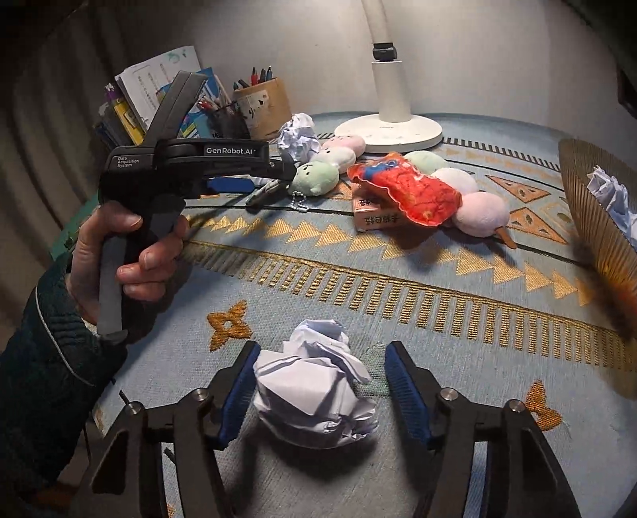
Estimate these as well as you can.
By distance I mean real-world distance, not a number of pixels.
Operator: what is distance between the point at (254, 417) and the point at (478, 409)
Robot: Roughly 11.2 centimeters.
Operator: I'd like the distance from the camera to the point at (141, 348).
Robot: Looks like 16.9 centimeters.
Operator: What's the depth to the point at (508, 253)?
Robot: Depth: 14.4 centimeters.
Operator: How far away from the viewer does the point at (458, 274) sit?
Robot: Close to 14.5 centimeters.
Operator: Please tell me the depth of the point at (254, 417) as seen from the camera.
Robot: It's roughly 12.0 centimeters from the lens.
